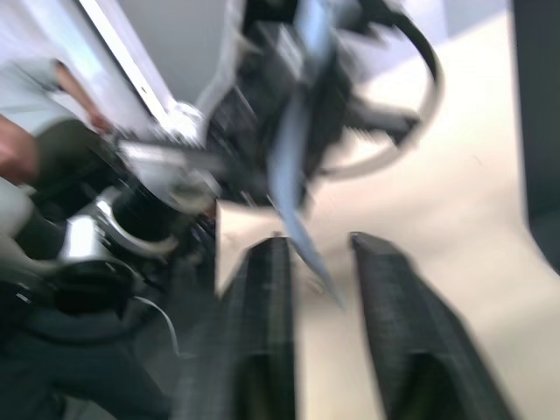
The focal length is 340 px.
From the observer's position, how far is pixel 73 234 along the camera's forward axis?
0.902 ft

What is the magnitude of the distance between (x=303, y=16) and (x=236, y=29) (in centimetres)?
3.0

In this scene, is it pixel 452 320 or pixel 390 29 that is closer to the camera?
pixel 452 320

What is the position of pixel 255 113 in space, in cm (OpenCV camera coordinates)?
(-0.9, -3.6, 13.0)

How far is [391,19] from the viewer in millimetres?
148

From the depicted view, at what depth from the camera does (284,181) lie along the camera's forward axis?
0.121 meters

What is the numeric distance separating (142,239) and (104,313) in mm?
76

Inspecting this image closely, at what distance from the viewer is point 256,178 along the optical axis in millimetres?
130

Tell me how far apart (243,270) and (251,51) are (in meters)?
0.099

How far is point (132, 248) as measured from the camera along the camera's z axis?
0.267 meters

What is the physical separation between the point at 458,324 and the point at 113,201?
265mm

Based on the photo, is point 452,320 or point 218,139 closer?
point 452,320

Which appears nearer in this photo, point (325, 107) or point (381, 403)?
point (381, 403)

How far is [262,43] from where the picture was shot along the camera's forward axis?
0.135 m

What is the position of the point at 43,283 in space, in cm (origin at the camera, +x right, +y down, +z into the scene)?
(-17.2, 5.3, 25.0)

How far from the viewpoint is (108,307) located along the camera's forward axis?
0.285m

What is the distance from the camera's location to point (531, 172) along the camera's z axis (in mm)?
191

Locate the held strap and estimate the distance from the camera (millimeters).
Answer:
[296,170], 124 millimeters
